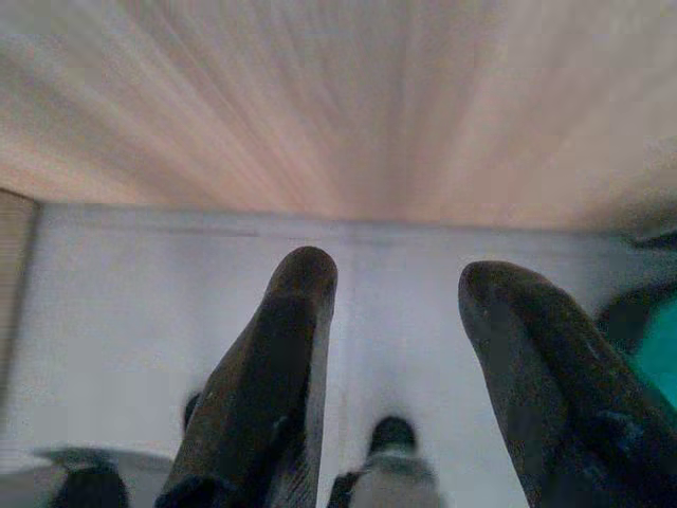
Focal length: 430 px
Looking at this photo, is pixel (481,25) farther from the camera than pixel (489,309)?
yes
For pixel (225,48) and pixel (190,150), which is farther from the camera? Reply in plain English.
Comparing pixel (225,48) with pixel (190,150), the object at greater depth is pixel (190,150).
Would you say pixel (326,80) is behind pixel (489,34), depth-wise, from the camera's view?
yes
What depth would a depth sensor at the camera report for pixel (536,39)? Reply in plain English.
In this image, the depth of pixel (536,39) is roughly 0.232 metres.
